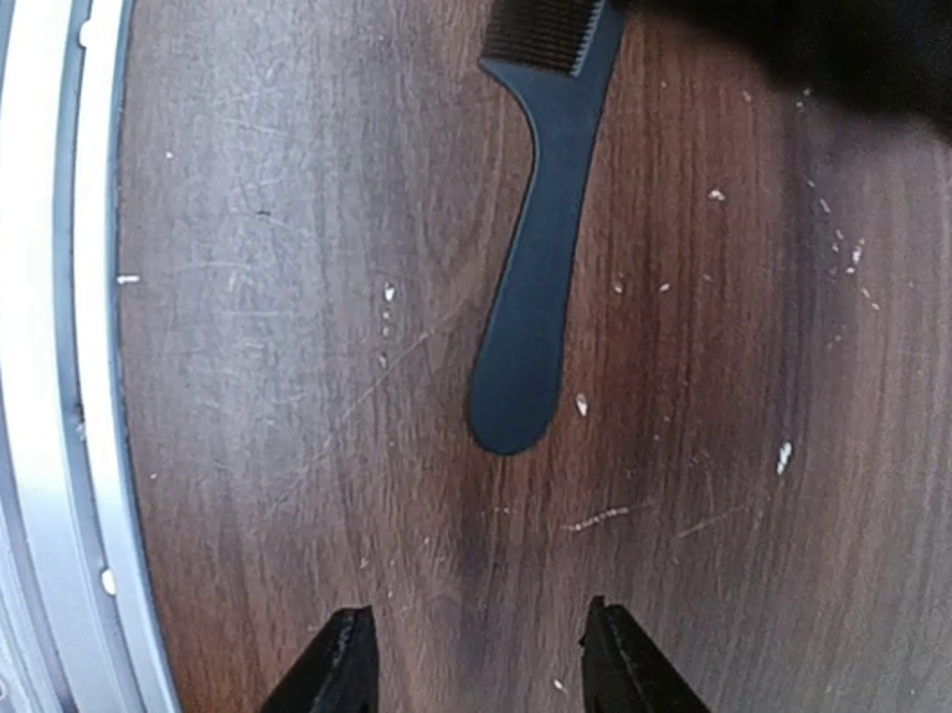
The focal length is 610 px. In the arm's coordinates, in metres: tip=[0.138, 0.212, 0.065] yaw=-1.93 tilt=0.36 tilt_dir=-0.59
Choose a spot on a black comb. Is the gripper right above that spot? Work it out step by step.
Black comb: at (556, 24)
Going straight down, the gripper lands at: (460, 511)
Offset right in the image ≈ 0.025 m
Offset up in the image ≈ 0.123 m
Image right, in the arm's axes = (cos(yaw), sin(yaw)) = (cos(-1.93), sin(-1.93)) = (-0.352, -0.936)
Image up, in the arm's axes = (-sin(yaw), cos(yaw)) = (0.936, -0.352)
Move = offset right × image right + offset up × image up = 0.025 × (-0.352, -0.936) + 0.123 × (0.936, -0.352) = (0.106, -0.067) m
New position = tip + move = (0.138, 0.212) + (0.106, -0.067) = (0.244, 0.145) m
Length of the move = √(0.106² + (-0.067)²) = 0.125 m
Lined up (within 0.02 m)? 0.125 ≥ 0.02, so no
